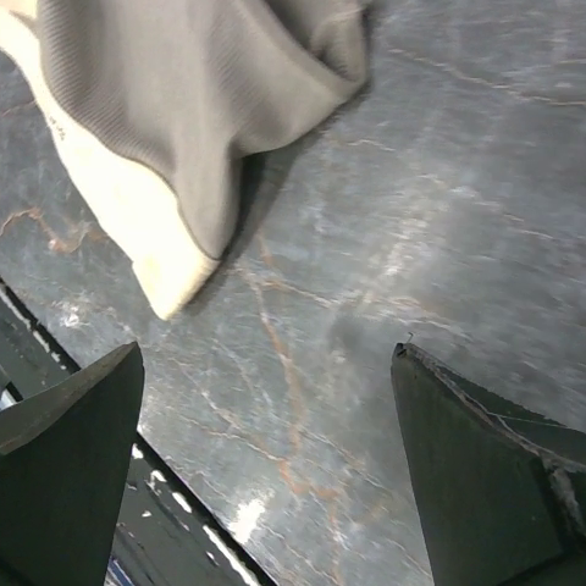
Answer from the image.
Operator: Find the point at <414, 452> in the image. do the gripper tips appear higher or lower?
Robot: The gripper tips are higher in the image.
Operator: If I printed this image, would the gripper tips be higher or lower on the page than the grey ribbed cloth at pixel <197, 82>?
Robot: In the image, the gripper tips appear lower than the grey ribbed cloth at pixel <197, 82>.
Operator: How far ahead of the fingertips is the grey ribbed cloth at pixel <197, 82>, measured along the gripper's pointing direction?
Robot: 9.9 centimeters ahead.
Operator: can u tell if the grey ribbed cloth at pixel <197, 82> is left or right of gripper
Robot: Pretty sure it's left.
